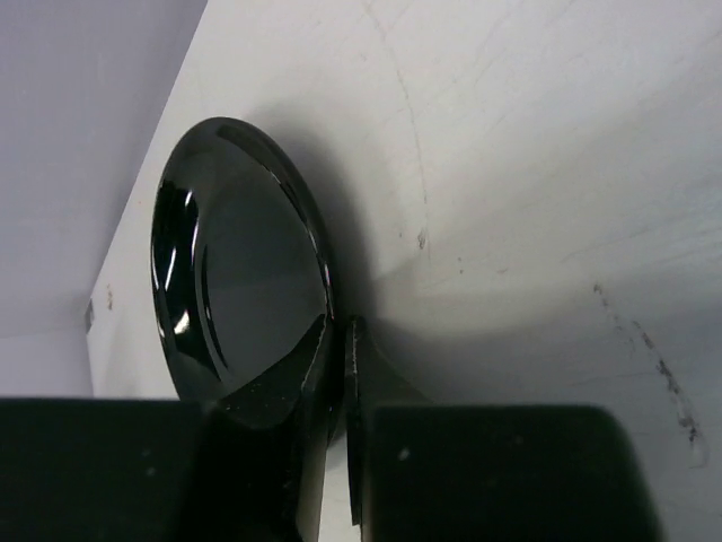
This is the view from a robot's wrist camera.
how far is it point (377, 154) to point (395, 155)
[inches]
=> 0.3 in
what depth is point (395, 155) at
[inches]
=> 5.1 in
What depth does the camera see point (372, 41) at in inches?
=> 5.3 in
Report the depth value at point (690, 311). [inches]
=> 2.9 in
